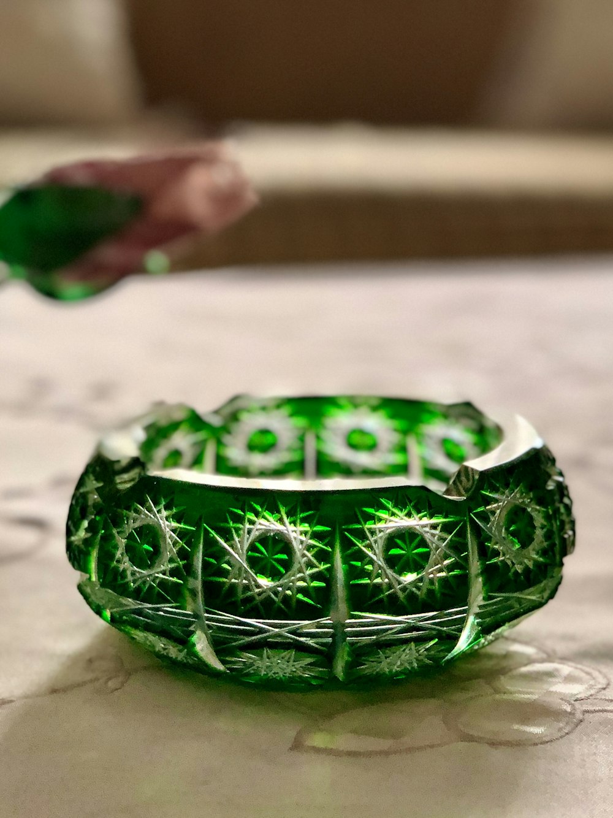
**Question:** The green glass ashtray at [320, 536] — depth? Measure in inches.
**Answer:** Around 16.1 inches.

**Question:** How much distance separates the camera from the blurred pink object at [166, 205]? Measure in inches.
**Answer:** Somewhere near 17.6 inches.

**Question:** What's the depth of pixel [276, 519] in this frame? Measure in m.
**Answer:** The camera is 0.410 meters from pixel [276, 519].

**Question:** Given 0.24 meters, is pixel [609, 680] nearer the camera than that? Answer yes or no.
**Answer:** no

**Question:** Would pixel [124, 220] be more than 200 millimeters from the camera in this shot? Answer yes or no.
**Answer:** yes

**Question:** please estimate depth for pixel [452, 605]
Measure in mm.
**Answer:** I'd say 415 millimeters.

